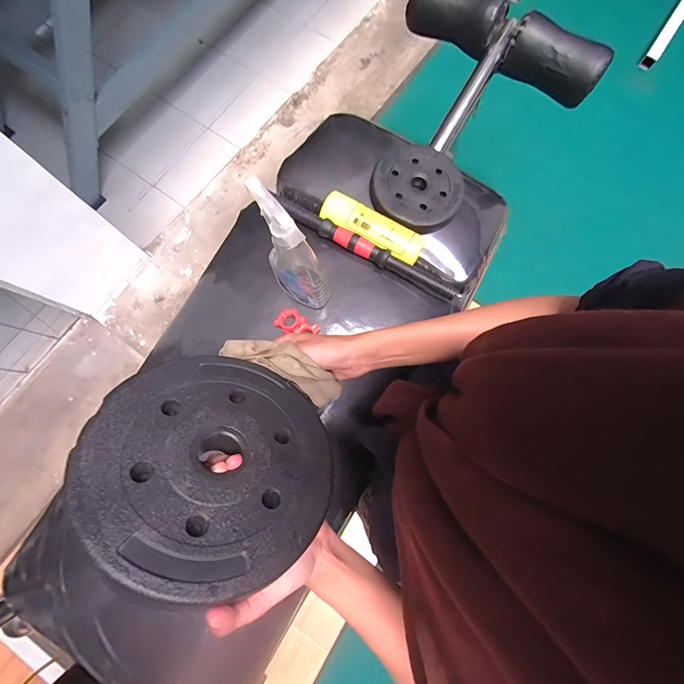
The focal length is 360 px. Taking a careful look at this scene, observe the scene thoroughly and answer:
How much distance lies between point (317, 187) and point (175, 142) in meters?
1.428

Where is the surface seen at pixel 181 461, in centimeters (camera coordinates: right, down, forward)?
(-10.8, 8.0, 24.0)

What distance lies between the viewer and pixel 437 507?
0.213 meters

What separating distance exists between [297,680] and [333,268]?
122.2 cm

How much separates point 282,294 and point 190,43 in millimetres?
1882

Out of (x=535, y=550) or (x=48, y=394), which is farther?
(x=48, y=394)

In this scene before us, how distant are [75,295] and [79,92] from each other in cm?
85.7

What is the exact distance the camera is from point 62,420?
120.3 cm

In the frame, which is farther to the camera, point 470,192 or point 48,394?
point 48,394

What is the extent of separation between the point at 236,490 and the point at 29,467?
1365 millimetres

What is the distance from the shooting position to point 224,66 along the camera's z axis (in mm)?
1838

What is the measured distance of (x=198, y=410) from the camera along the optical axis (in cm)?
27.0

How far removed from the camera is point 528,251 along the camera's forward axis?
1.597 m

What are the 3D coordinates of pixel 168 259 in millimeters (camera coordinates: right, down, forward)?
(-618, -292, 1278)

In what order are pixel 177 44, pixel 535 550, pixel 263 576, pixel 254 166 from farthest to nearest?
1. pixel 177 44
2. pixel 254 166
3. pixel 263 576
4. pixel 535 550

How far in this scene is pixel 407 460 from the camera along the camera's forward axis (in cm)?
27.6

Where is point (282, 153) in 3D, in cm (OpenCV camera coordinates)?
(-23.0, -72.9, 139.0)

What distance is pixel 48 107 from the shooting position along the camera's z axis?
161.3 cm

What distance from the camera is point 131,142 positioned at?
171.8 centimetres

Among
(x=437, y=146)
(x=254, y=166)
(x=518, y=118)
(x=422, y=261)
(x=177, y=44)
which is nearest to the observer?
(x=422, y=261)

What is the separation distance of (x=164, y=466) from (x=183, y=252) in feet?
3.978

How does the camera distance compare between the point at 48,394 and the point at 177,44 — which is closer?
the point at 48,394

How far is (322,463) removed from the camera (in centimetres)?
28.4
